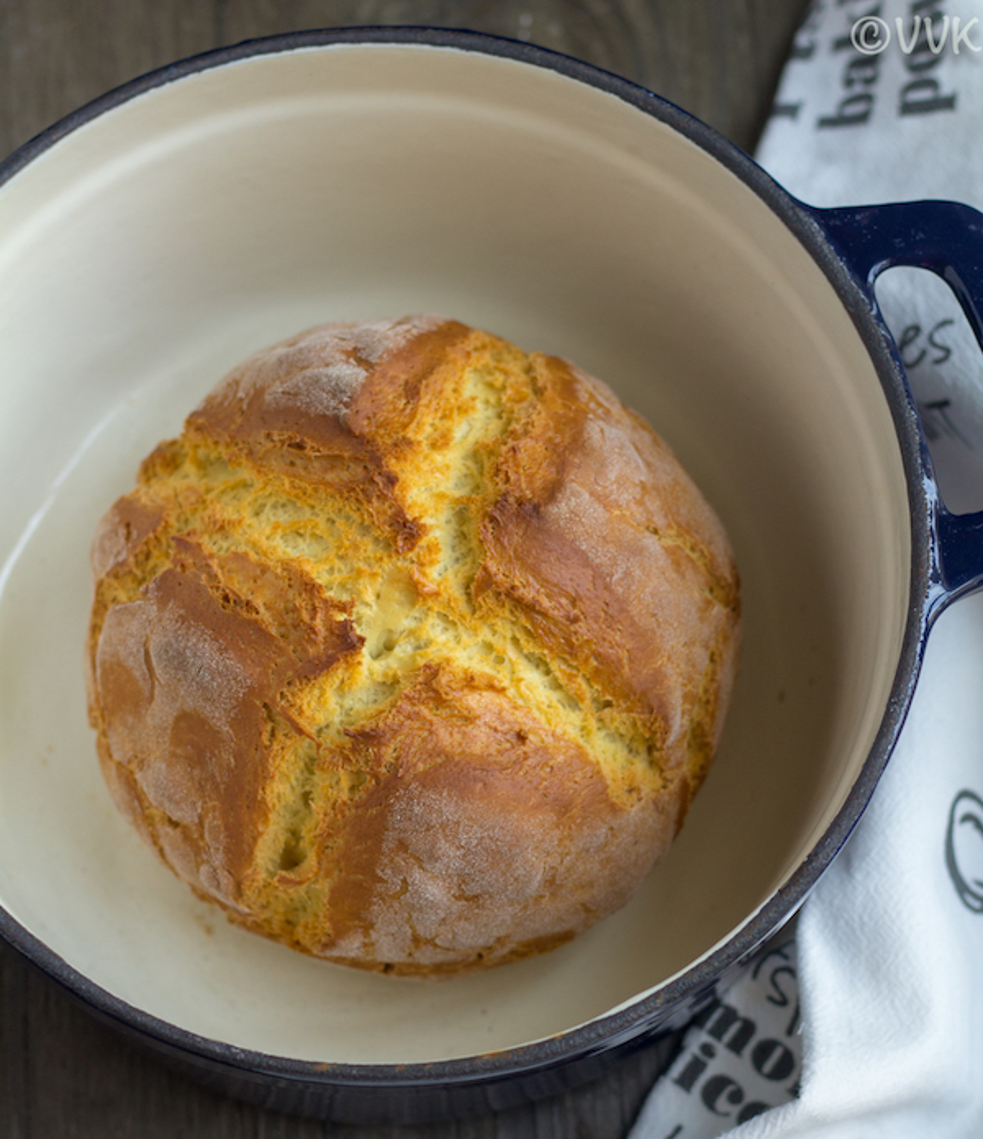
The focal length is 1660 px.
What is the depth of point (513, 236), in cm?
52.1
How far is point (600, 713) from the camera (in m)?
0.433
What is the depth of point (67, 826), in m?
0.498
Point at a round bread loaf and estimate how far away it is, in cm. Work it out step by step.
Position in the image: (408, 646)
Opposite edges: (236, 371), (590, 921)
Apparent size = sqrt((590 - 236)^2 + (921 - 371)^2) = 654 px
Actual size: about 17.0 cm
Distance from the camera = focal length * actual size / apparent size = 1660 * 17.0 / 654 = 43.1 cm
